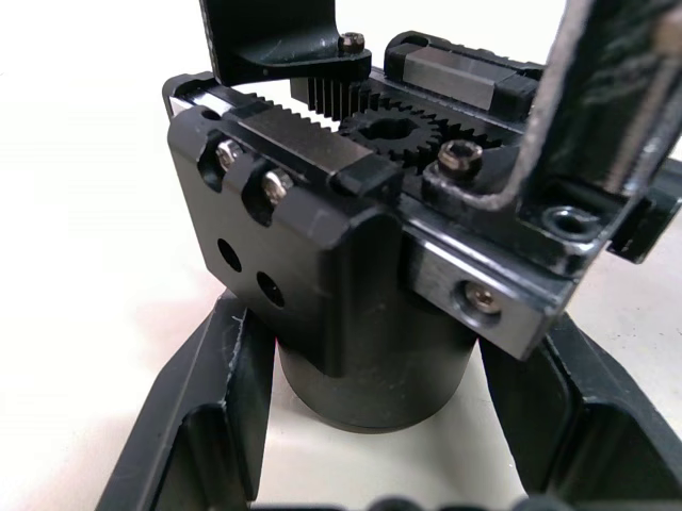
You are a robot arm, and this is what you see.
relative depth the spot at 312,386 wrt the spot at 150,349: -2.2cm.
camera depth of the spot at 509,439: 7.5cm.
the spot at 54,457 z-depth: 8.5cm.
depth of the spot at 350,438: 8.9cm.
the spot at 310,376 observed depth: 7.9cm.
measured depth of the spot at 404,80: 7.6cm.
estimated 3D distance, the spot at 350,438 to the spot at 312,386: 1.8cm.
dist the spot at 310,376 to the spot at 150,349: 4.7cm.
